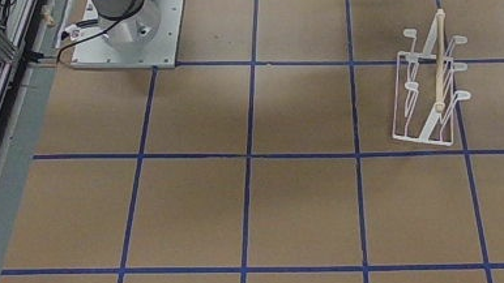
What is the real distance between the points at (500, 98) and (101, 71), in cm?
95.5
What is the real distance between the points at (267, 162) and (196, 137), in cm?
17.2
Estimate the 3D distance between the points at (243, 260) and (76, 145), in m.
0.457
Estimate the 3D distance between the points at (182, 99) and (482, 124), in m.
0.694
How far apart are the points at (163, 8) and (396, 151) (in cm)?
68.5
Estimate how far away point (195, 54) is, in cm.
119.4
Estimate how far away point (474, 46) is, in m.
1.200
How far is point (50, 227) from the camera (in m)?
0.986
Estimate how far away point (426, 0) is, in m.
1.271
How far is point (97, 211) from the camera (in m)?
1.003
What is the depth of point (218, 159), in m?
1.056
